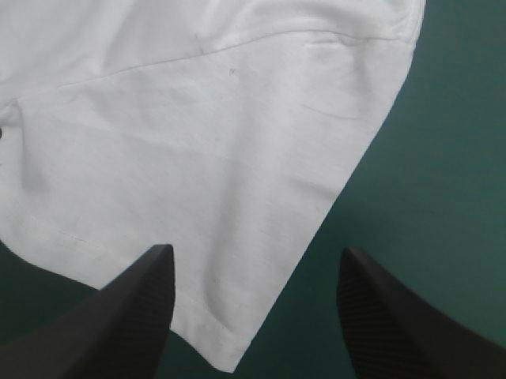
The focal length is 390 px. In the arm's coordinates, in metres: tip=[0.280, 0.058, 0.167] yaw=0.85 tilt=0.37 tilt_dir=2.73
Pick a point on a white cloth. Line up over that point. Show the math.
White cloth: at (202, 126)
Where the gripper would land: (272, 231)
Error right in the picture ~ -0.040 m
Error up in the picture ~ 0.056 m
Picture right, in the arm's axes = (cos(yaw), sin(yaw)) = (cos(0.85), sin(0.85)) = (0.660, 0.751)
Picture up, in the arm's axes = (-sin(yaw), cos(yaw)) = (-0.751, 0.660)
Move = error right * picture right + error up * picture up = -0.040 * (0.660, 0.751) + 0.056 * (-0.751, 0.660) = (-0.068, 0.007) m
Target = tip + move = (0.280, 0.058) + (-0.068, 0.007) = (0.212, 0.065) m
Distance to move = sqrt((-0.068)**2 + 0.007**2) = 0.068 m
Lined up to begin with (within 0.02 m)? 0.068 >= 0.02, so no
